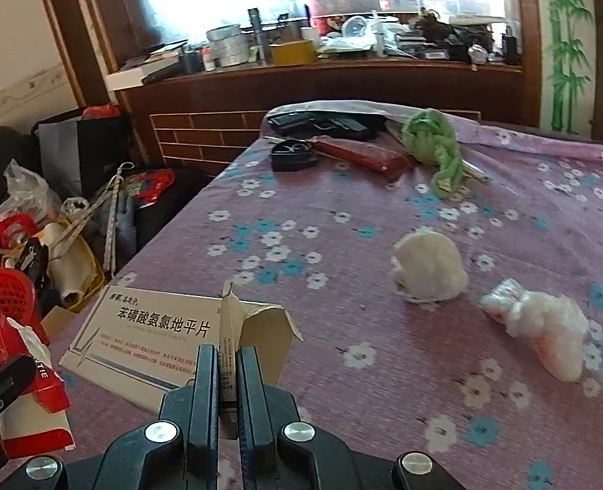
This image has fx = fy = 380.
Can you tell how far point (x=186, y=450) is from the camera in mm? Roughly is fine. Tell me briefly. Point (x=186, y=450) lies at roughly 72 millimeters from the camera.
Distance between point (x=148, y=10) and point (x=187, y=161) please
Measure in mm. Roughly is fine. Tell me briefly. From point (x=148, y=10) to point (x=187, y=161) it is 606 millimeters.
Of point (x=306, y=135) and point (x=148, y=10), which has the smaller depth? Answer in a sentence. In this photo, of point (x=306, y=135) and point (x=148, y=10), the one closer to the camera is point (x=306, y=135).
